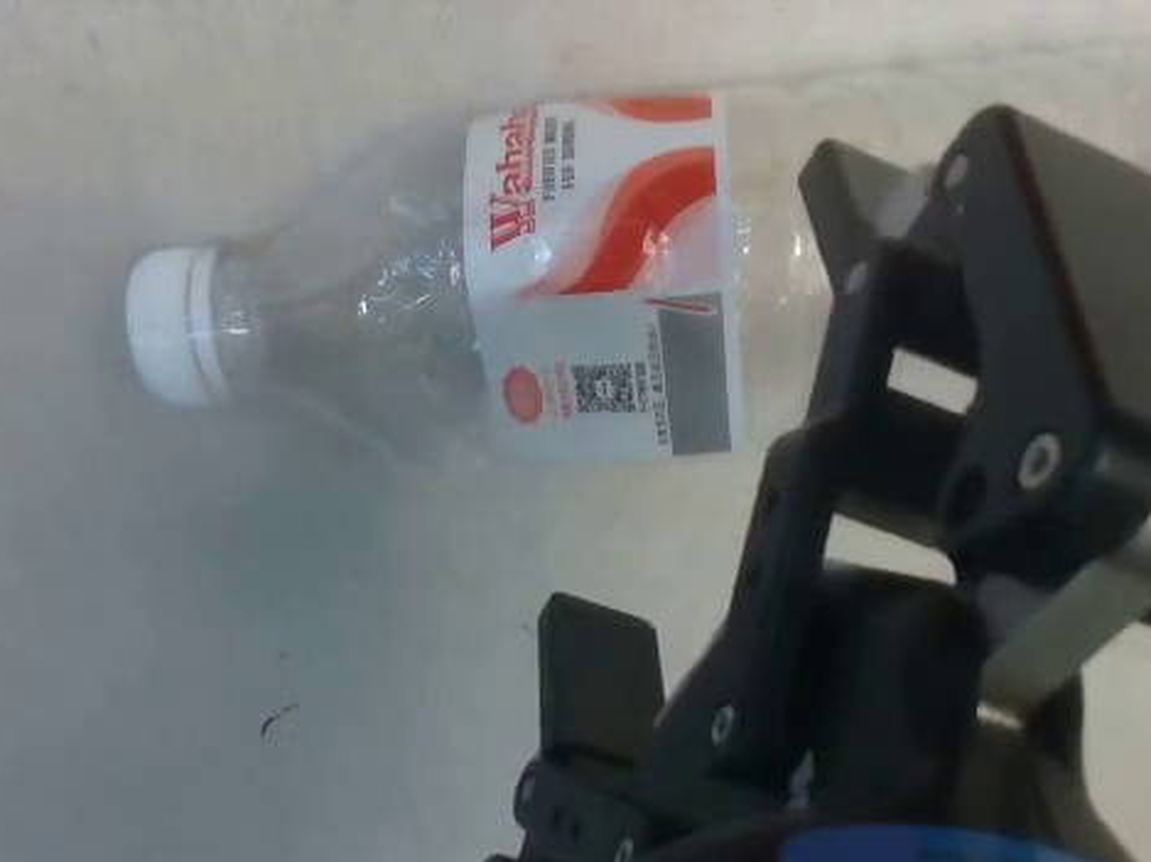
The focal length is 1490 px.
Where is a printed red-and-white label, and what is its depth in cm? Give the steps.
Location: (597, 209)
Opposite edges: (588, 103), (612, 460)
Span in pixels = √((612 − 588)² + (460 − 103)²) = 358 px
Real span ≈ 6.7 cm
Depth = focal length × real span ÷ span in pixels = 1490 × 6.7 ÷ 358 = 27.9 cm
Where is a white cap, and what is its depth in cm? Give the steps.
Location: (173, 349)
Opposite edges: (167, 249), (182, 405)
Span in pixels = √((182 − 167)² + (405 − 249)²) = 157 px
Real span ≈ 3.1 cm
Depth = focal length × real span ÷ span in pixels = 1490 × 3.1 ÷ 157 = 29.4 cm
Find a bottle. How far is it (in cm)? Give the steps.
Location: (580, 281)
Opposite edges: (657, 95), (694, 452)
Span in pixels = √((694 − 657)² + (452 − 95)²) = 359 px
Real span ≈ 6.7 cm
Depth = focal length × real span ÷ span in pixels = 1490 × 6.7 ÷ 359 = 27.8 cm
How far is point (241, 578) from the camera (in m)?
0.383
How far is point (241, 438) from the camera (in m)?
0.355
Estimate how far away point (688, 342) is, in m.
0.274
